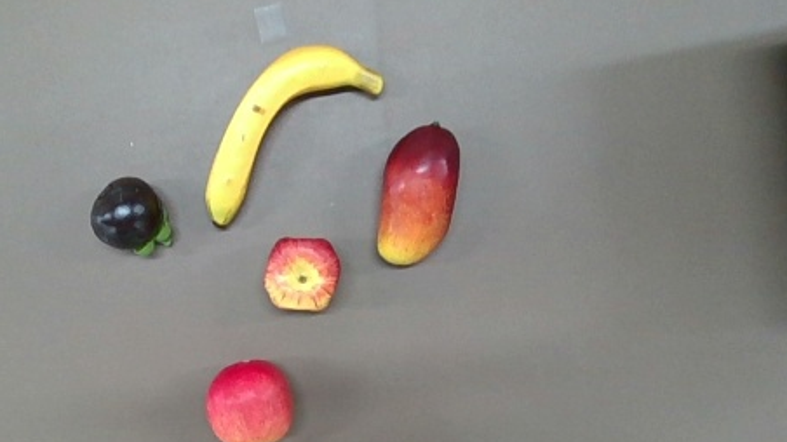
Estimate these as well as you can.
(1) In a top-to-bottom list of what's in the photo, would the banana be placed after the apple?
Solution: No
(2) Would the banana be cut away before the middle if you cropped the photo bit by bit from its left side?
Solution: Yes
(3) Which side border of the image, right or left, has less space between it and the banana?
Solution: Left
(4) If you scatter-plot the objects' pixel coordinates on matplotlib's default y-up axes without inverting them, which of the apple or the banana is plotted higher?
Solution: The apple
